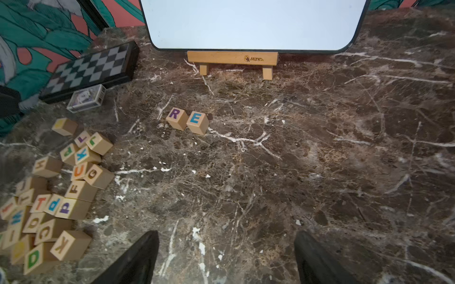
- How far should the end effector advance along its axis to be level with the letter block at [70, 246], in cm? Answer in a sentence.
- Counting only the direction the gripper points, the letter block at [70, 246] is ahead of the jaw tips by 8.7 centimetres.
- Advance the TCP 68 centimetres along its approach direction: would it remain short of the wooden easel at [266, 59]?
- no
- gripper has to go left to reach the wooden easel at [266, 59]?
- no
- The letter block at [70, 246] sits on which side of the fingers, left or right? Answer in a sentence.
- For alignment with the letter block at [70, 246], the direction of travel is left.
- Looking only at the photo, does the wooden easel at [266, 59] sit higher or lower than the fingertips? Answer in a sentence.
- The wooden easel at [266, 59] is higher in the photo.
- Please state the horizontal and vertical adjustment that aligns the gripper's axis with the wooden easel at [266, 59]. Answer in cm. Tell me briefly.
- Shift 7.5 centimetres right and 9.0 centimetres up.
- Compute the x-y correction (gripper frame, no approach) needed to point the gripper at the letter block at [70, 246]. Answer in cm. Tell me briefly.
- Shift 23.7 centimetres left and 14.7 centimetres down.
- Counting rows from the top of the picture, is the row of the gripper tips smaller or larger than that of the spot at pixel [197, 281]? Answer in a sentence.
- The row number is smaller for the gripper tips.
